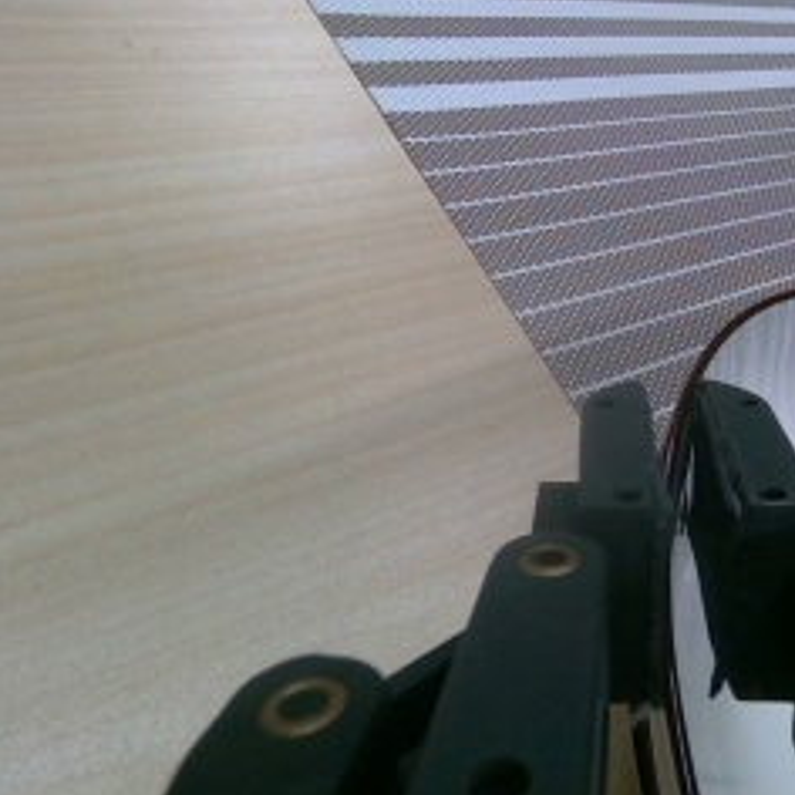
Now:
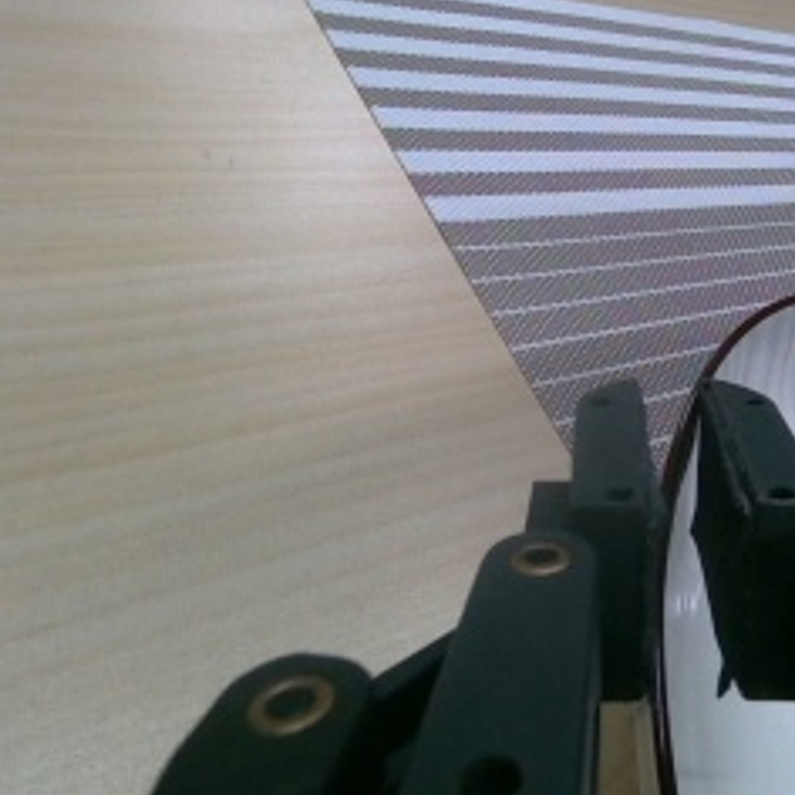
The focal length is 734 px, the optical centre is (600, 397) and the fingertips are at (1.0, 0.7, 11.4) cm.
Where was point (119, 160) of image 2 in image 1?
[30, 49]
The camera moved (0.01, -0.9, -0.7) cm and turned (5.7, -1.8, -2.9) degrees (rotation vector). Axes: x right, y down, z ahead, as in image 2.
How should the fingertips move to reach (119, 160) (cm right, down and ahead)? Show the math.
Match in image 1: (30, 49)
Lens distortion: small
Without the rotation = (30, 49) rotated by (-5.7, 1.8, 2.9) degrees = (104, 116)
Disparity in y = 116 - 160 = -44 px
Pixels from centre = 116 - 397 = -281 px
Depth = (focal length * move down - pixels from centre * move ahead) / disparity = (734 * (-0.9) - (-281) * (-0.7)) / (-44) = (-660.6 - 196.7) / (-44) = -857.3 / (-44) = 19.5 cm
Right of the camera ~ -12.9 cm
Down from the camera ~ -6.4 cm
Offset = (right, down, depth) - fingertips = (-12.9, -6.4, 19.5) - (1.0, 0.7, 11.4) = (-13.9, -7.1, 8.1) cm
Between the fingers? no
